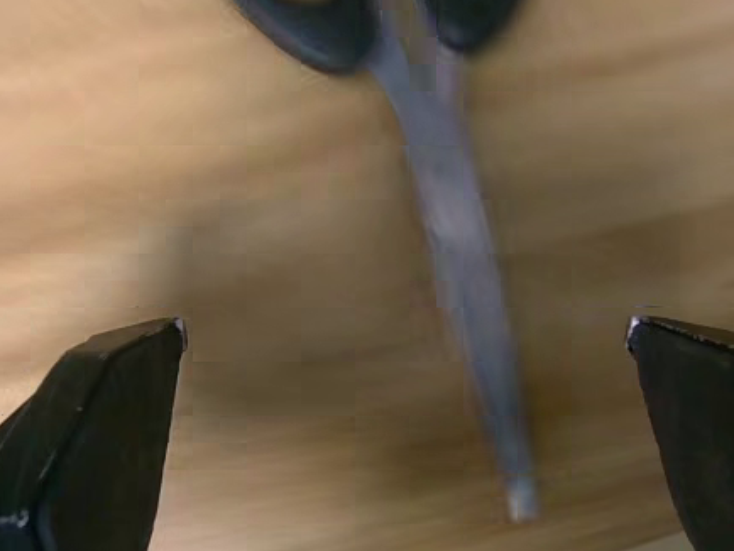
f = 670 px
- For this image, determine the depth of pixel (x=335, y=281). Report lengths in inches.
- 4.5 inches.
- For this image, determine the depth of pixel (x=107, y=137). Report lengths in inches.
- 4.4 inches.
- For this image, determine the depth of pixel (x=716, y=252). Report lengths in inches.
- 4.9 inches.
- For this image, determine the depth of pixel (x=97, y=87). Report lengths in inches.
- 4.5 inches.
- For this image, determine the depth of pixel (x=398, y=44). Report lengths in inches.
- 4.7 inches.
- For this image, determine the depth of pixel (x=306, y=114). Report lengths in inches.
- 4.6 inches.
